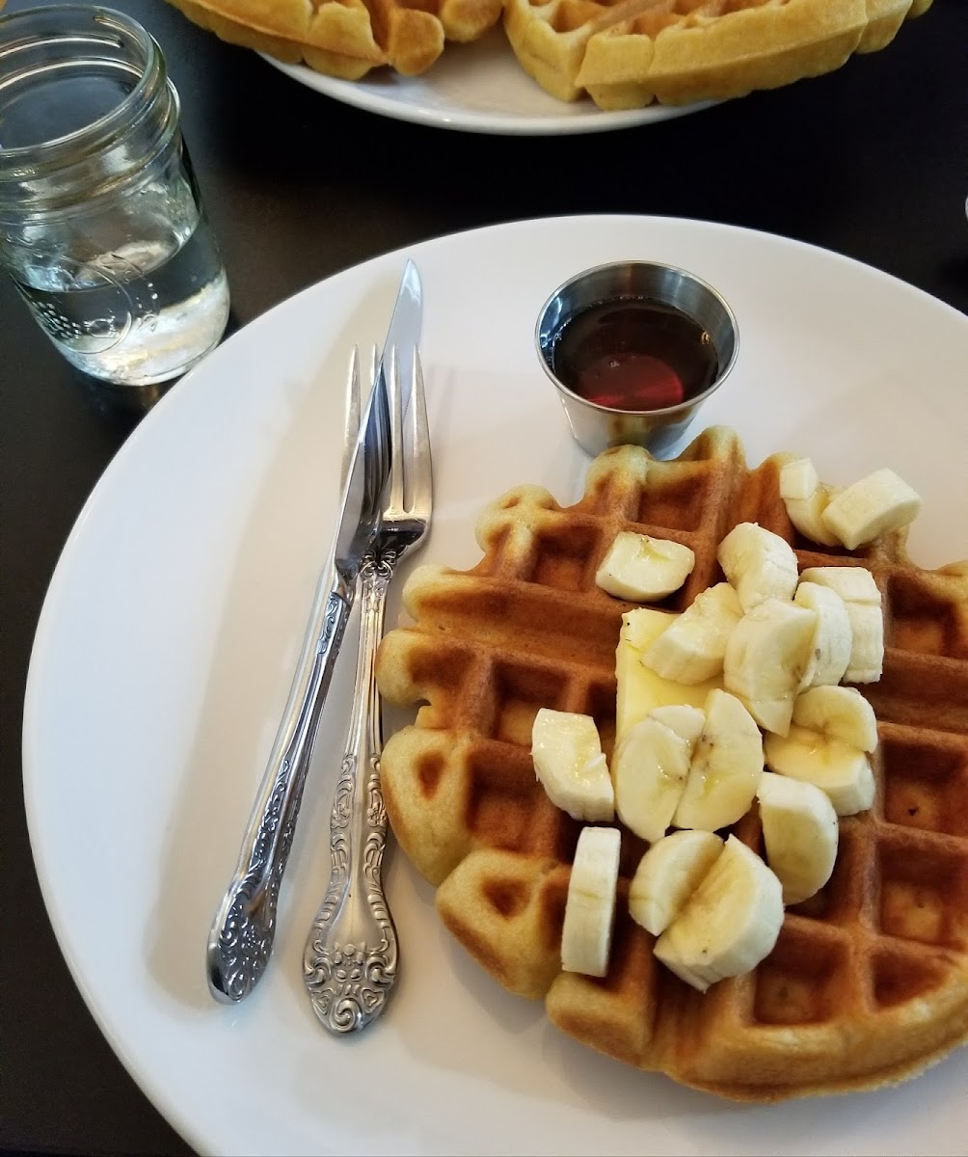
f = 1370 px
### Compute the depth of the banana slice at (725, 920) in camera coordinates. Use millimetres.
309

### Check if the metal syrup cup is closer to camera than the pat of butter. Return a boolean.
false

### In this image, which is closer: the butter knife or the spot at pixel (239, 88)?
butter knife

